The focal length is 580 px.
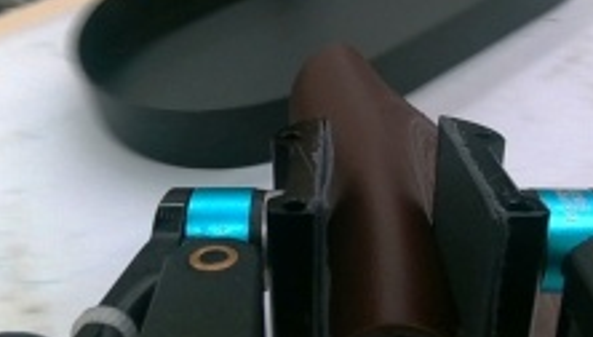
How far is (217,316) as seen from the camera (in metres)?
0.066

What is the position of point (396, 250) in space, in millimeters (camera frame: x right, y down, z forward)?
(17, 14, 98)

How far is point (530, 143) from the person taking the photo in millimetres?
226

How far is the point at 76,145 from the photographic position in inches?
10.39

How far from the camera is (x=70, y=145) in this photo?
26.5 centimetres

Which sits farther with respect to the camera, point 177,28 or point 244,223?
point 177,28

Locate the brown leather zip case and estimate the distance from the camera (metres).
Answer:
[372, 231], 0.105 metres

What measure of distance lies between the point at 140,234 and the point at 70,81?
0.402 ft

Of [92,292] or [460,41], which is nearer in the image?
[92,292]

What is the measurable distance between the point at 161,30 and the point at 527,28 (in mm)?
194

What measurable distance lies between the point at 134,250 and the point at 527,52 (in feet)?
0.649

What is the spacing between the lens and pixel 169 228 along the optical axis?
89 mm

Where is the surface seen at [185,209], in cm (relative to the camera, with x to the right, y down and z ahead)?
(-1.7, 0.6, 9.1)

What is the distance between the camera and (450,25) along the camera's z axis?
0.824 feet

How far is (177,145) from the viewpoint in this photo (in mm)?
236

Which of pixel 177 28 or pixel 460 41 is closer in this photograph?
pixel 460 41

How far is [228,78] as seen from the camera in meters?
0.286

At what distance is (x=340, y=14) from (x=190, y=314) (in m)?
0.272
